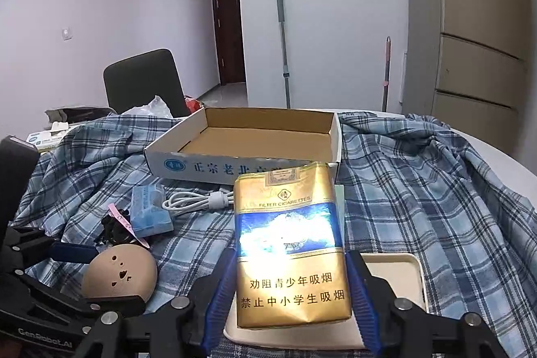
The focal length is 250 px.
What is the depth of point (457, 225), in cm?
22.7
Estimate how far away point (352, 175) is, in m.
0.308
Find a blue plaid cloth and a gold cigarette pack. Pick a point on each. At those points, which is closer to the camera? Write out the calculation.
Blue plaid cloth: pixel (421, 193), depth ≈ 27.5 cm
Gold cigarette pack: pixel (292, 281), depth ≈ 10.6 cm
Compare the depths: 10.6 < 27.5
Closer to the camera: gold cigarette pack
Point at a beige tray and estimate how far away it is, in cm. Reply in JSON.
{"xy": [401, 270], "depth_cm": 18.5}
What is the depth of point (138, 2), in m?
1.582
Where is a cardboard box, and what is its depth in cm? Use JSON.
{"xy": [216, 145], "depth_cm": 37.6}
